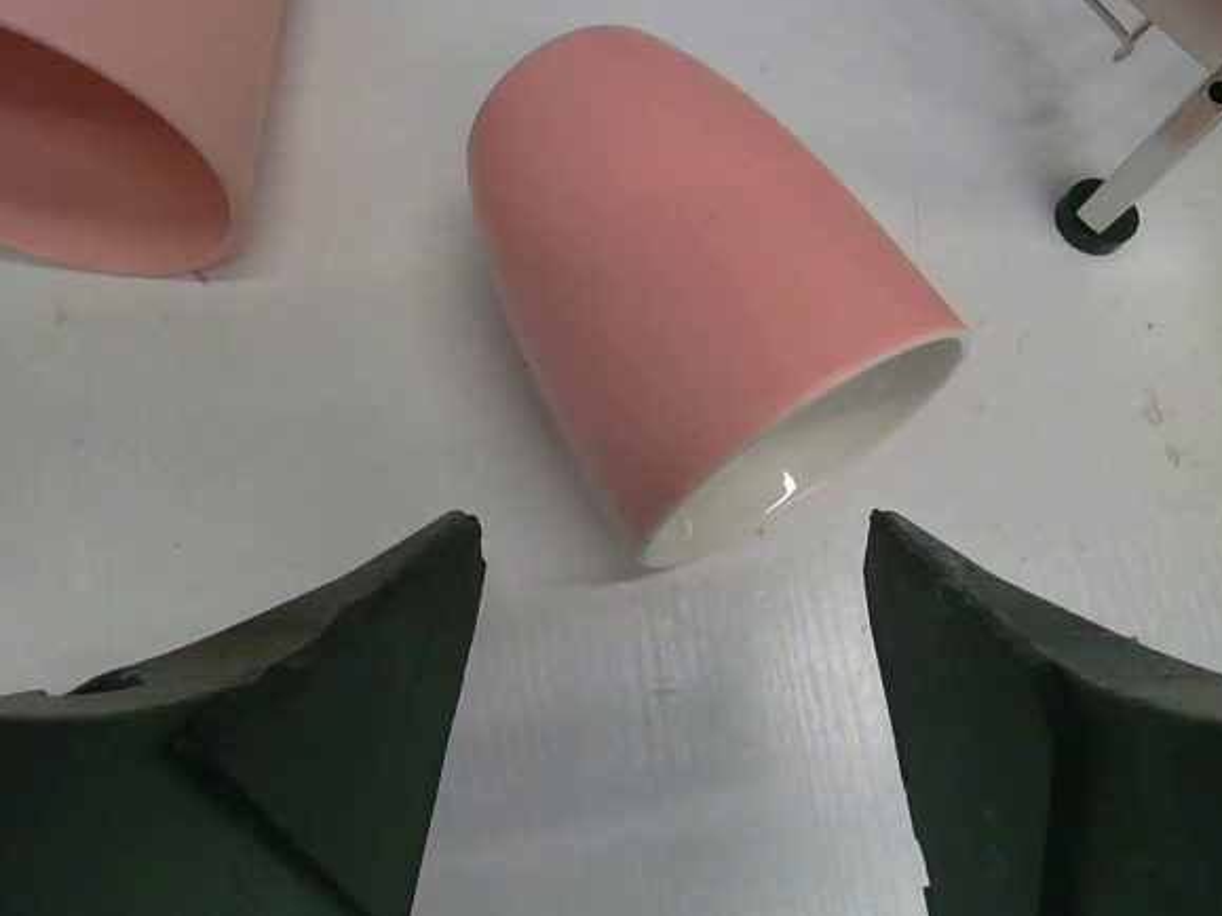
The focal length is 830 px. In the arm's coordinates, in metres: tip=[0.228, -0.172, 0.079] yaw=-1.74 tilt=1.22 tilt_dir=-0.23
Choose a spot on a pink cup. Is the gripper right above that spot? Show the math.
Pink cup: at (729, 332)
Where the gripper would land: (675, 533)
Gap right in the image ≈ 0.005 m
Gap up in the image ≈ 0.029 m
Image right, in the arm's axes = (cos(yaw), sin(yaw)) = (cos(-1.74), sin(-1.74)) = (-0.168, -0.986)
Image up, in the arm's axes = (-sin(yaw), cos(yaw)) = (0.986, -0.168)
Move = gap right × image right + gap up × image up = 0.005 × (-0.168, -0.986) + 0.029 × (0.986, -0.168) = (0.028, -0.010) m
Goal = tip + move = (0.228, -0.172) + (0.028, -0.010) = (0.256, -0.182) m
Distance to move = √(0.028² + (-0.010)²) = 0.030 m
Lined up (within 0.02 m)? 0.030 ≥ 0.02, so no
